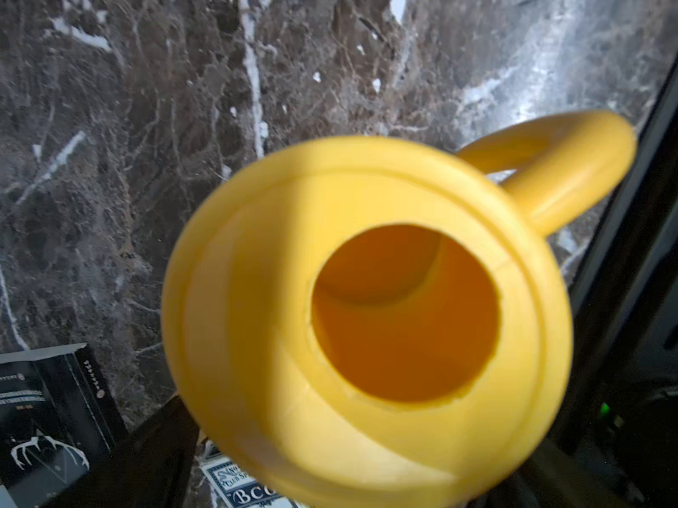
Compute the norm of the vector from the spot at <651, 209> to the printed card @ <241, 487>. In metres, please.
0.328m
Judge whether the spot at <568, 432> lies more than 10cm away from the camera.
Yes
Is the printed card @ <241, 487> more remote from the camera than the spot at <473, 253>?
Yes
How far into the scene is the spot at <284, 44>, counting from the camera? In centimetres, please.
15.6cm
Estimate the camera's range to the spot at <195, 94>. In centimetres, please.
16.9cm
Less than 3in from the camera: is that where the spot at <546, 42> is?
No
